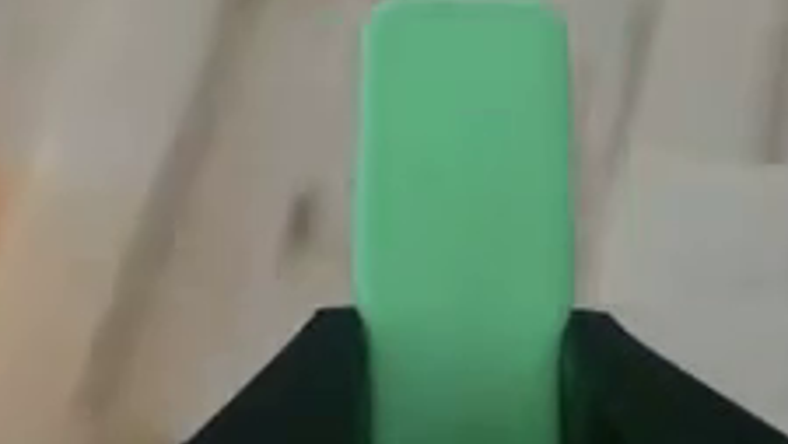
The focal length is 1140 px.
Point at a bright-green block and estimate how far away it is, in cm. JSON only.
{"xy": [464, 253], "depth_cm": 10.8}
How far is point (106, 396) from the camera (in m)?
0.322
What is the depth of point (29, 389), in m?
0.328
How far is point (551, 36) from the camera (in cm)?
11.6
